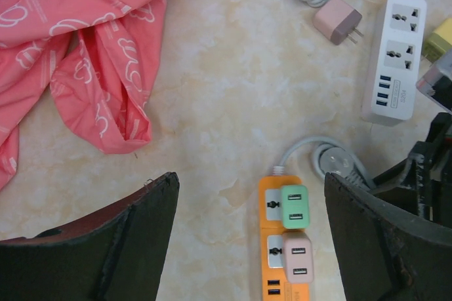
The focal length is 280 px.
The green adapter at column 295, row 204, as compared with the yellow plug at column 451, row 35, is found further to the left in the image.
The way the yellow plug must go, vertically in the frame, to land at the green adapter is down.
